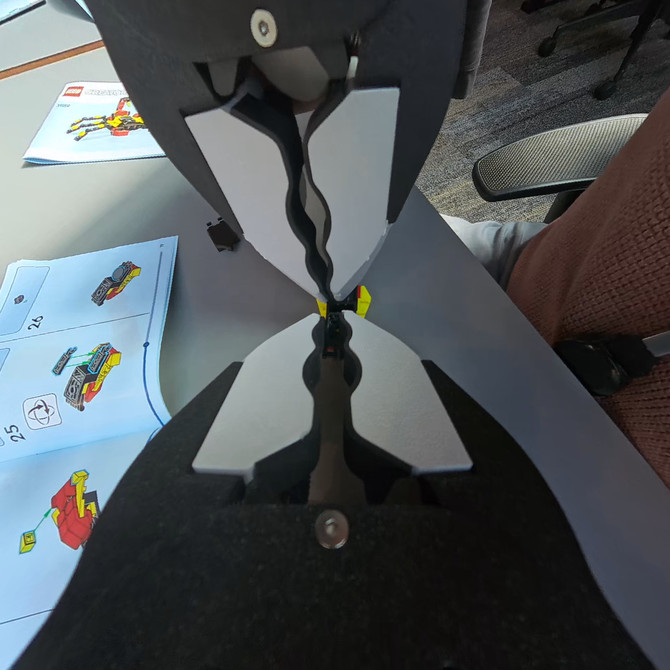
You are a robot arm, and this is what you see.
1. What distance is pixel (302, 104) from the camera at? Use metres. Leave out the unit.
0.106
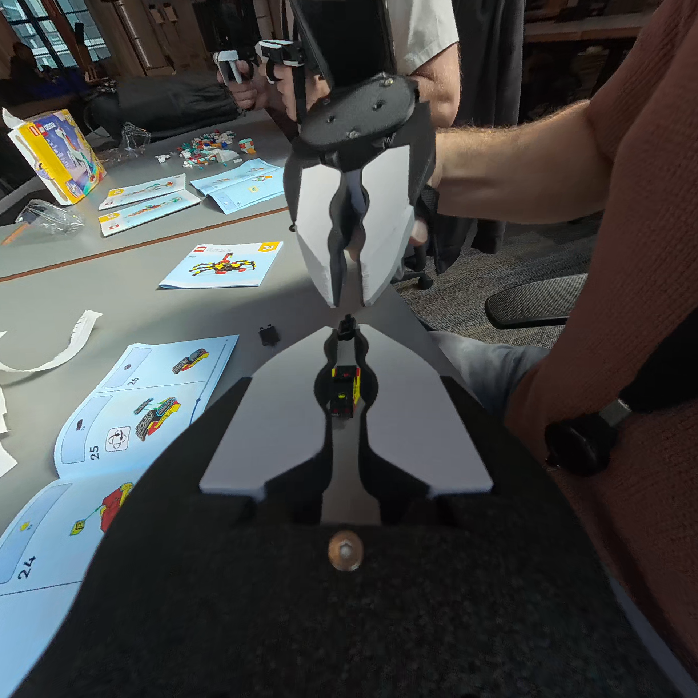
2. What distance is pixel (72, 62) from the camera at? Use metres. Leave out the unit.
4.098
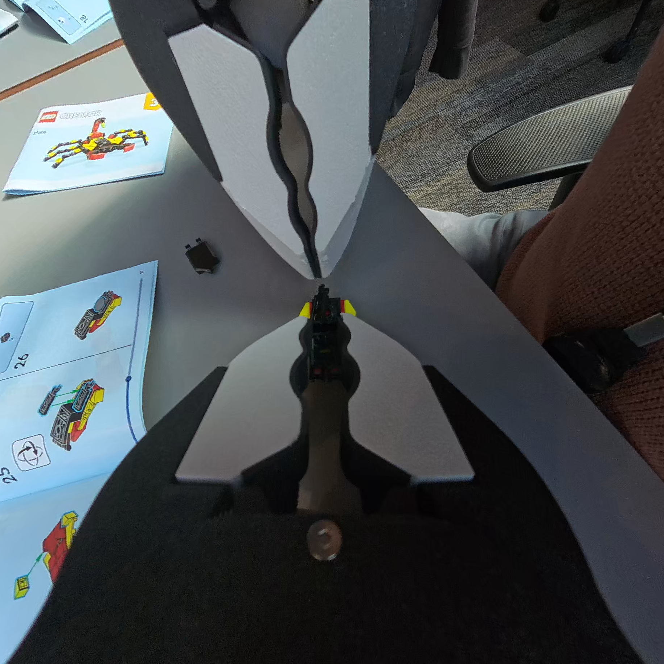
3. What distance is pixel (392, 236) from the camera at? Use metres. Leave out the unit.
0.186
